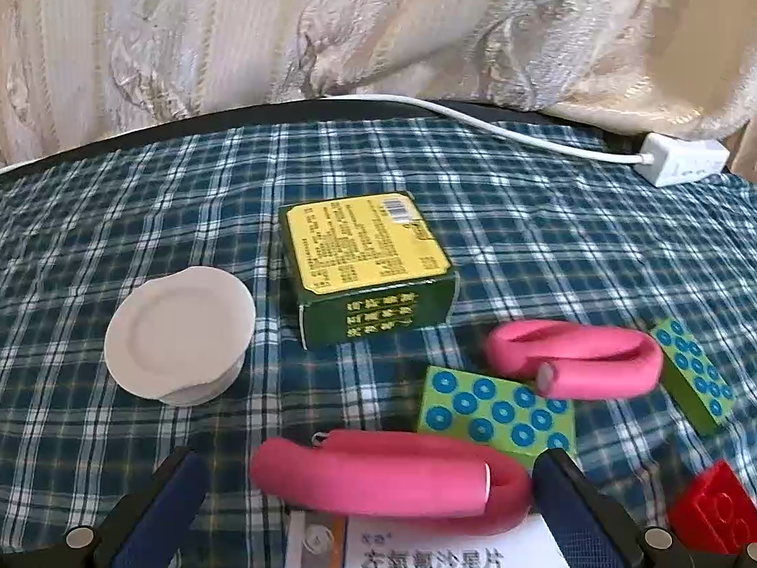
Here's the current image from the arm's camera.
(1) To get the green-and-yellow box near (x=368, y=269) over to the white round dish near (x=178, y=338), would it have to go right or left in the image?
Solution: left
(2) The green-and-yellow box near (x=368, y=269) narrower than 30 millimetres?
Solution: no
